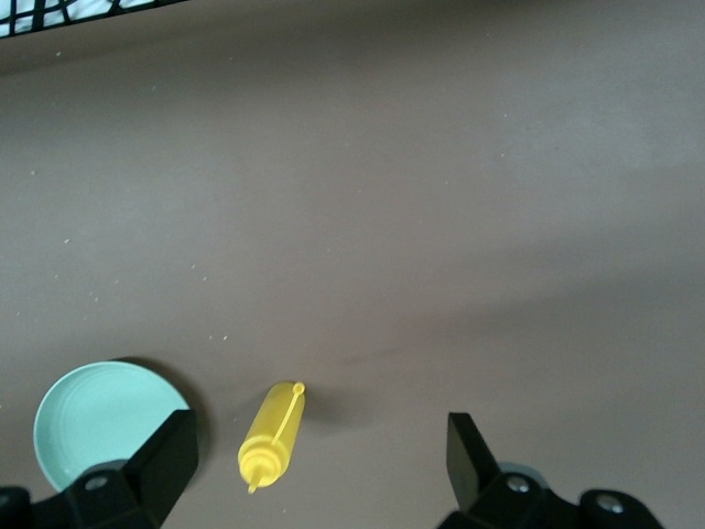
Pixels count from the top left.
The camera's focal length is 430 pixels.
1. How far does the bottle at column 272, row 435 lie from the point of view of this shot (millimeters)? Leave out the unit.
401
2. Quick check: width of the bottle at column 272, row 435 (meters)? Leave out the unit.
0.048
